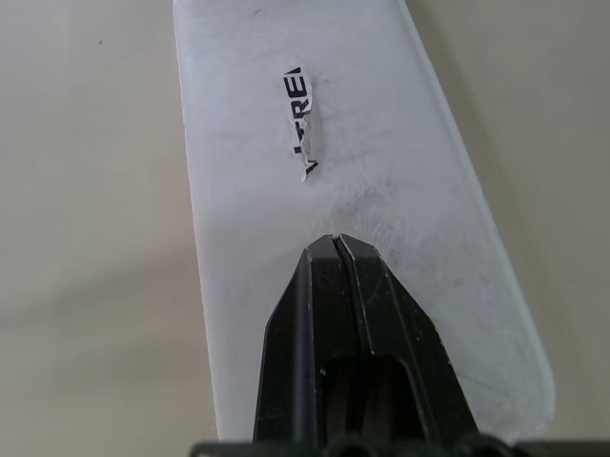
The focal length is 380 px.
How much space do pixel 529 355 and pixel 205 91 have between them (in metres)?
0.123

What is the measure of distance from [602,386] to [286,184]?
0.096 m

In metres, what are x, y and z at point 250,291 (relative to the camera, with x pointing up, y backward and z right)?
(-0.017, -0.104, -0.015)

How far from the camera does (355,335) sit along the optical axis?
0.063 m

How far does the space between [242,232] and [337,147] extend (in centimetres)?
3.8

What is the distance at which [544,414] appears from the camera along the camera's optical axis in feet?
0.282

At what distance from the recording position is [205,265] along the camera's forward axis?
0.111 m

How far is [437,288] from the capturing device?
0.095 meters

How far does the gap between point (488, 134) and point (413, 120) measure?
0.96 inches

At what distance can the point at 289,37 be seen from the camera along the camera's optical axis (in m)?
0.126

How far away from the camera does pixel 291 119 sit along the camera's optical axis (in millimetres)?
116

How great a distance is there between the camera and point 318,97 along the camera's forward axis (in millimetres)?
118

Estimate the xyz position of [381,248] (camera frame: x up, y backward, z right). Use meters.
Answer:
(-0.005, -0.101, 0.021)

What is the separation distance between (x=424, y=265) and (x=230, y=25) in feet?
0.349

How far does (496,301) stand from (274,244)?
60 millimetres

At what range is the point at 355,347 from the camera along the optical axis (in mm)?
62

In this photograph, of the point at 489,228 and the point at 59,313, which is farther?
the point at 59,313

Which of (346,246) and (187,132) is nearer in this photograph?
(346,246)

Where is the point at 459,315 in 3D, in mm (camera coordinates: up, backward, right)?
(-21, -92, 39)

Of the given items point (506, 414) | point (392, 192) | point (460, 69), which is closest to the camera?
point (506, 414)

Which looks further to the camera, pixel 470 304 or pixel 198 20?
pixel 198 20

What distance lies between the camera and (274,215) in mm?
110

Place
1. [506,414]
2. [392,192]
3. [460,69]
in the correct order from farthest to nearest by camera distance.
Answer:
1. [460,69]
2. [392,192]
3. [506,414]
